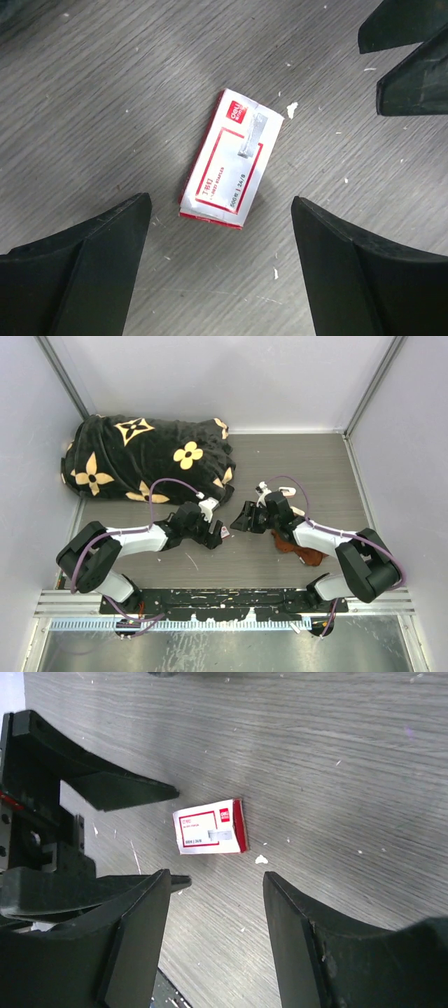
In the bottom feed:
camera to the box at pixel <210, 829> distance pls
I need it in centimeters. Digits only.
21.4
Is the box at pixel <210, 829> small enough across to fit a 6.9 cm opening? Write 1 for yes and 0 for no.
1
